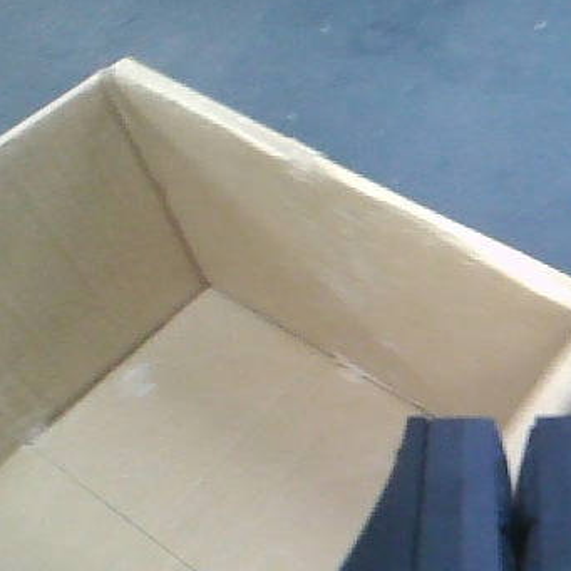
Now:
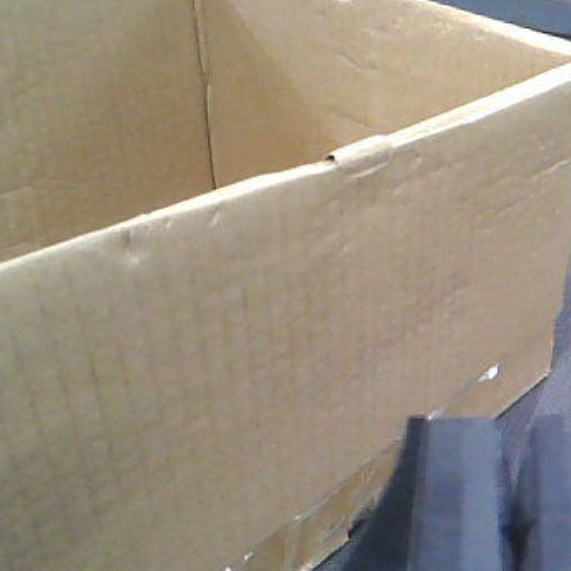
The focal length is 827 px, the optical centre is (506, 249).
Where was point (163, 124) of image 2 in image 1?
[128, 254]
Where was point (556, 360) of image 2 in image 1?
out of view
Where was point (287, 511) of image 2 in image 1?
out of view
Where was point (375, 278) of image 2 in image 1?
out of view
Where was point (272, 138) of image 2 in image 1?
[249, 254]
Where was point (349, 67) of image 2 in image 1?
[321, 233]
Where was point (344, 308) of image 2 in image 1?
out of view
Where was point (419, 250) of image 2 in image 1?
out of view
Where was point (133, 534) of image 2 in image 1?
out of view
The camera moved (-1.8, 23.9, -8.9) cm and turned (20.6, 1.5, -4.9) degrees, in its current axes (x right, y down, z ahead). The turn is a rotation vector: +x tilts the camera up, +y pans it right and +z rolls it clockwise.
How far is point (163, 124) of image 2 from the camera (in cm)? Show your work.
Match in image 1: (128, 254)
Lens distortion: small
With the camera's turn undone = (128, 254) rotated by (-20.6, -1.5, 4.9) degrees = (64, 530)
Parallax in y = 530 − 124 = 406 px
Pixels from centre = 530 − 249 = 281 px
Depth = (focal length × move down − pixels from centre × move ahead) ÷ parallax = (827 × 23.9 − 281 × (-8.9)) ÷ 406 = (19765.3 − (-2500.9)) ÷ 406 = 22266.2 ÷ 406 = 54.8 cm
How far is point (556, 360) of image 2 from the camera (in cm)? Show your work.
Match in image 1: out of view, so can't triangulate
Estimated depth ≈ 50.1 cm
